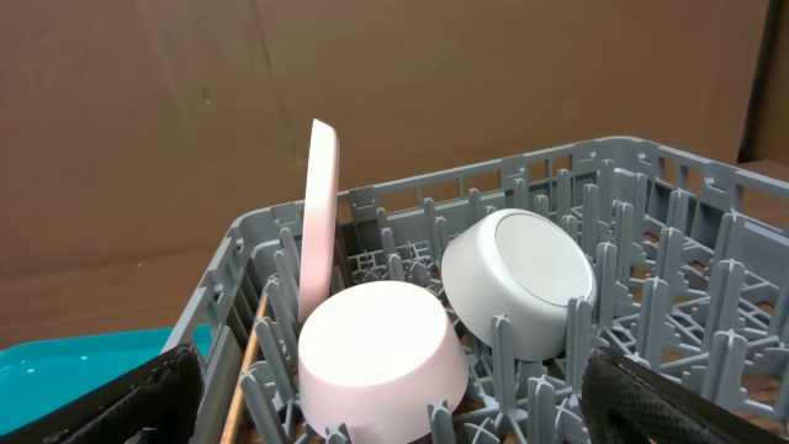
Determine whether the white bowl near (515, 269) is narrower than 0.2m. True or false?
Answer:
True
